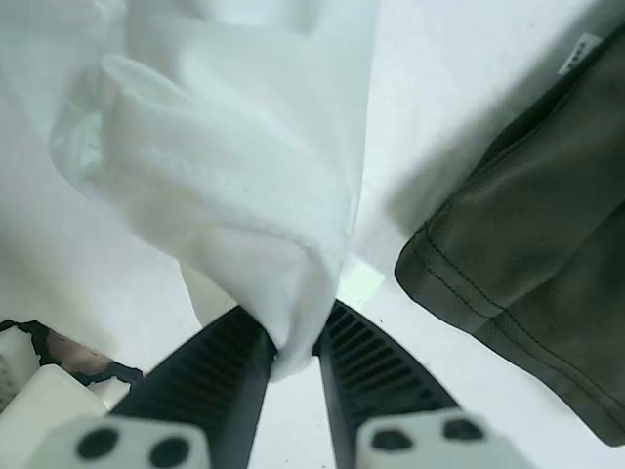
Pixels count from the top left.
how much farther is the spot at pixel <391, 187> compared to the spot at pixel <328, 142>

25 millimeters

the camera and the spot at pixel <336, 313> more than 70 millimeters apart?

yes

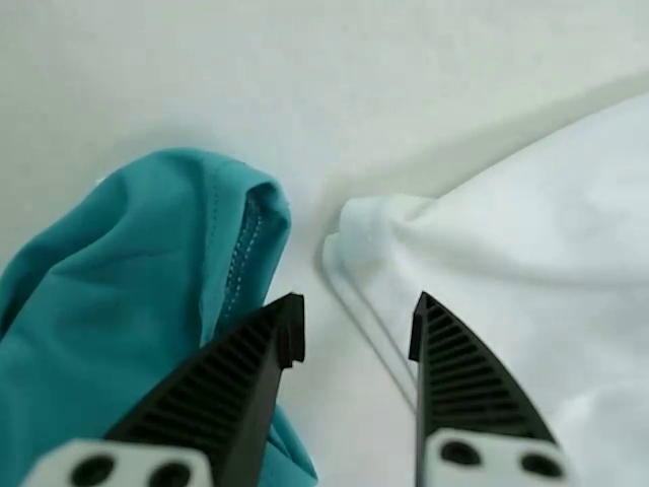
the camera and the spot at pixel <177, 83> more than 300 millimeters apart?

no

